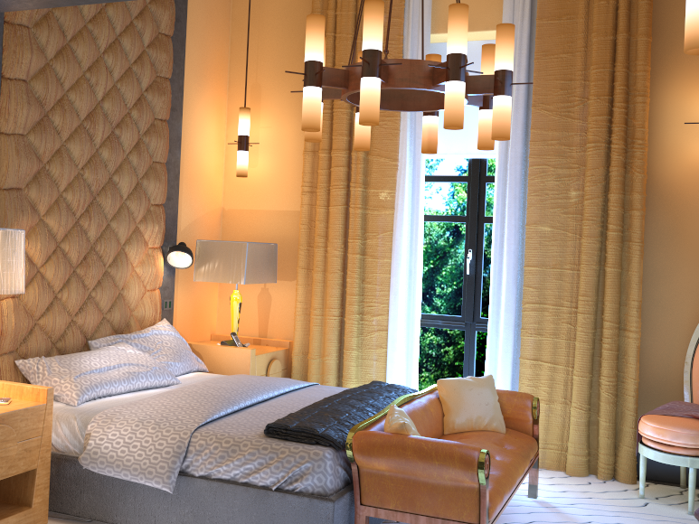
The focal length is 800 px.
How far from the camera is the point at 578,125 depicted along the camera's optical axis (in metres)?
5.29

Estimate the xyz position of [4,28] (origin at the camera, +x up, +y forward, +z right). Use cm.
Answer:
(123, 418, -181)

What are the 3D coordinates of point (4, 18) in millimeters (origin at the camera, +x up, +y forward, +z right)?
(1285, 4187, -1817)

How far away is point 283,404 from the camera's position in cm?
431

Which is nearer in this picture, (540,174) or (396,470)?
(396,470)

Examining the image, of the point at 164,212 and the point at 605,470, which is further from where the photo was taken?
the point at 164,212

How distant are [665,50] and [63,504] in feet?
14.8

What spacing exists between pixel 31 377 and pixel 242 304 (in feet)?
7.39

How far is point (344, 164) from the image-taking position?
229 inches

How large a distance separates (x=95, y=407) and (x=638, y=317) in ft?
10.9

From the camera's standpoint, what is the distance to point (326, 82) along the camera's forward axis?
3.72 meters

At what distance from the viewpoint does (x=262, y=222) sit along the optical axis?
6.30m

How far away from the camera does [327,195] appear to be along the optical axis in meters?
5.90

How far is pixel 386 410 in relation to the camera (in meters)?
3.97

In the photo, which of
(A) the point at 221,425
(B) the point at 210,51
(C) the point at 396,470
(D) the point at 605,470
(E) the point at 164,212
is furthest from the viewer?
(B) the point at 210,51

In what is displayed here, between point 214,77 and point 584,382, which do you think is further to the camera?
point 214,77

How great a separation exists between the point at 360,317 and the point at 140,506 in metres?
2.45

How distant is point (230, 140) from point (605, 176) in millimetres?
2917

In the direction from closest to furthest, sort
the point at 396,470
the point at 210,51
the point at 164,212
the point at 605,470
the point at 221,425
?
the point at 396,470 → the point at 221,425 → the point at 605,470 → the point at 164,212 → the point at 210,51

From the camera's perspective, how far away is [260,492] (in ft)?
11.6

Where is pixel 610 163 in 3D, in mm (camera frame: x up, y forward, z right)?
(639, 5175, 1685)

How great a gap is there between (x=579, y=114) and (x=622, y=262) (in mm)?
1013

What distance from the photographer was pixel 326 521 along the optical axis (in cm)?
342
